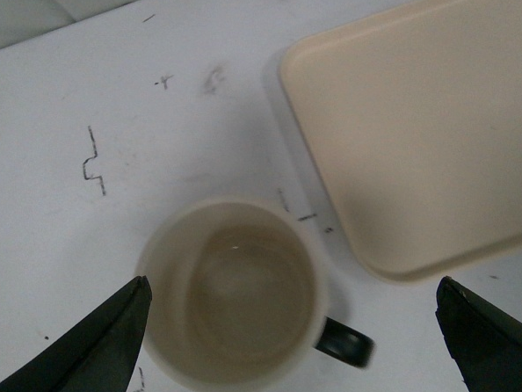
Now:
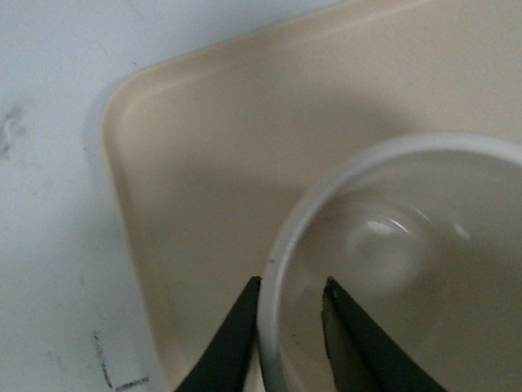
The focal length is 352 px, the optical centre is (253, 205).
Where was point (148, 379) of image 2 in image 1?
[317, 215]
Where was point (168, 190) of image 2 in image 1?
[320, 107]
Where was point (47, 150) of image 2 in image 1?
[240, 89]
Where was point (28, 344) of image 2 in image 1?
[236, 197]
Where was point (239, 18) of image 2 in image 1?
[356, 12]
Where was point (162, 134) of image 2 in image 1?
[313, 77]
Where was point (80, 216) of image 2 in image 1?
[264, 124]
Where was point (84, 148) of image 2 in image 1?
[264, 87]
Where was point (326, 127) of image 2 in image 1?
[419, 69]
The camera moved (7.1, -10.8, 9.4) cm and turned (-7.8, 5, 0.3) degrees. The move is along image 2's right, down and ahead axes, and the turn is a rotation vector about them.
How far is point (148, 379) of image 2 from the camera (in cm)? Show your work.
In image 1: (317, 215)
Lens distortion: small
Without the rotation = (317, 215) rotated by (7.8, -5, -0.3) degrees = (286, 167)
Disparity in y = 167 − 379 = -212 px
Pixels from centre = 167 − 205 = -38 px
Depth = (focal length × move down − pixels from centre × move ahead) / disparity = (352 × (-10.8) − (-38) × 9.4) / (-212) = (-3801.6 − (-357.2)) / (-212) = -3444.4 / (-212) = 16.2 cm
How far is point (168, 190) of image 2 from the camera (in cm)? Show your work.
In image 1: (320, 107)
Lens distortion: small
Without the rotation = (320, 107) rotated by (7.8, -5, -0.3) degrees = (290, 54)
Disparity in y = 54 − 190 = -136 px
Pixels from centre = 54 − 205 = -151 px
Depth = (focal length × move down − pixels from centre × move ahead) / disparity = (352 × (-10.8) − (-151) × 9.4) / (-136) = (-3801.6 − (-1419.4)) / (-136) = -2382.2 / (-136) = 17.5 cm
